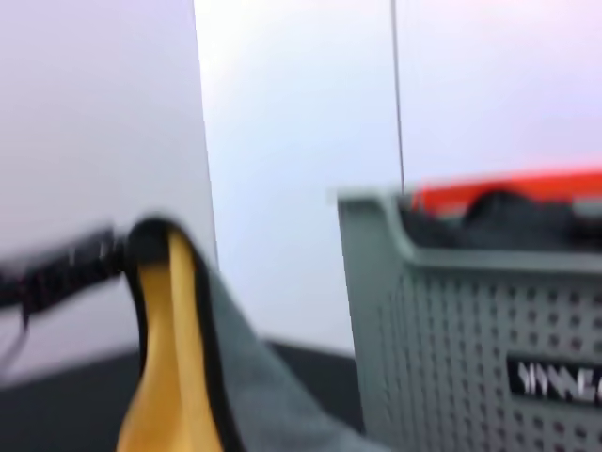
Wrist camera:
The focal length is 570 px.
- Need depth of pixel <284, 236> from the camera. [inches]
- Roughly 31.5 inches
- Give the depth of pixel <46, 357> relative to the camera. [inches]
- Roughly 29.6 inches
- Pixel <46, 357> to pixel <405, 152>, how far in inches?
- Roughly 20.9 inches
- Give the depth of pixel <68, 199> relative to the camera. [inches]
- Roughly 30.0 inches
